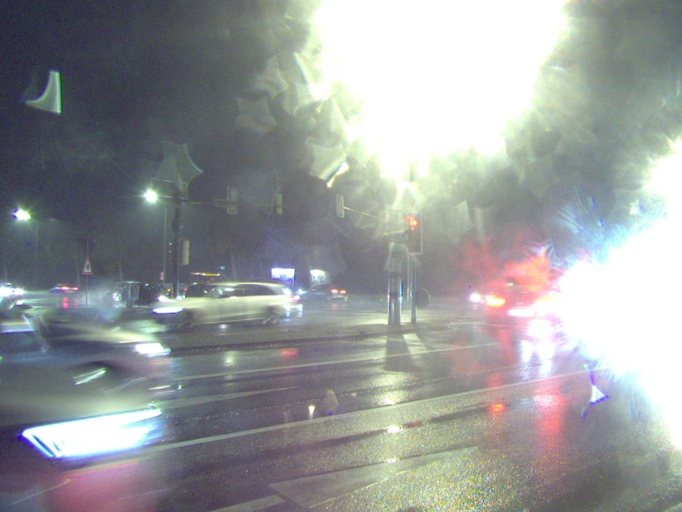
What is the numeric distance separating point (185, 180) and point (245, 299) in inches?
442

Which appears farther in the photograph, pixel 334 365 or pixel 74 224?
pixel 74 224

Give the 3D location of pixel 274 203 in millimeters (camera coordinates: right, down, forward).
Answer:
(-3787, -2882, 32084)

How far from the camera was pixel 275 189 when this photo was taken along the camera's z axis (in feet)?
105

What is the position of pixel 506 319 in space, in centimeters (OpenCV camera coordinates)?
(326, 119, 1066)

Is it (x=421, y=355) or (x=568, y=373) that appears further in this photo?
(x=421, y=355)

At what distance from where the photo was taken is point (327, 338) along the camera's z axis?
13.7 metres

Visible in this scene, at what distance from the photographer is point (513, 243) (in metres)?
47.6

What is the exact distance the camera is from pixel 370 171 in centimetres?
1753

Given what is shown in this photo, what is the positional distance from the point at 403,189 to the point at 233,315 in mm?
6630

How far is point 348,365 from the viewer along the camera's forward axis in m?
9.07

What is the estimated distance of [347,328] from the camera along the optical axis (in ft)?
49.0

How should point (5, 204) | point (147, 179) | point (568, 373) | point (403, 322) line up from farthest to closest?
point (5, 204), point (147, 179), point (403, 322), point (568, 373)

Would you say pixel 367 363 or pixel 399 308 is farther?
pixel 399 308

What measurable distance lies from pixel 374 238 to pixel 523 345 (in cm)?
3862

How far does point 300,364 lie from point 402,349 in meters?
2.75

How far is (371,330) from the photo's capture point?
14.8 m

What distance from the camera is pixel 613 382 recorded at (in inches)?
295

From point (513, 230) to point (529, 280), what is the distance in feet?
128

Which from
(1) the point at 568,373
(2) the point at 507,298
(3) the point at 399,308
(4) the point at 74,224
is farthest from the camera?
(4) the point at 74,224

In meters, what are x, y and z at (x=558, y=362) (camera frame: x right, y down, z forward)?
(3.72, 1.74, 9.21)

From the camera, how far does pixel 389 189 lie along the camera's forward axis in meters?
17.6

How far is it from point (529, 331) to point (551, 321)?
54 centimetres
